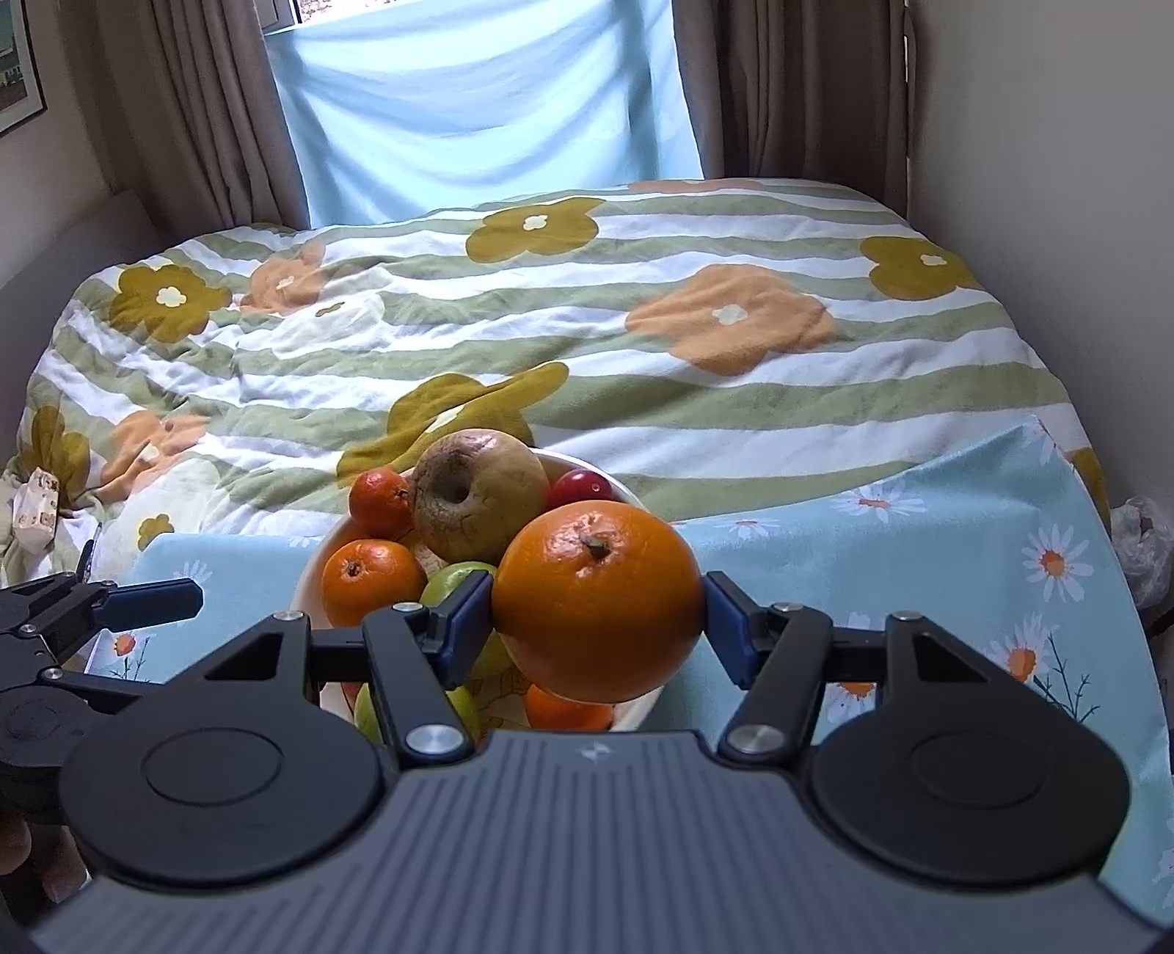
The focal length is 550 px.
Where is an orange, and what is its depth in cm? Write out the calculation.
Location: (596, 588)
Edge pixels: (492, 602), (702, 602)
Size in pixels = 702 - 492 = 210 px
Actual size ≈ 4.9 cm
Distance from the camera = focal length * actual size / size in pixels = 550 * 4.9 / 210 = 12.8 cm
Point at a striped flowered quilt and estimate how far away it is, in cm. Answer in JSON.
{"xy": [731, 346], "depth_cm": 67.1}
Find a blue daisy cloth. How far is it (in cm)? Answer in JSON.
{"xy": [988, 538], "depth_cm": 25.4}
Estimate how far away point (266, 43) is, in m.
0.962
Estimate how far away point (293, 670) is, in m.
0.068
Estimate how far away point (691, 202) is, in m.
0.978
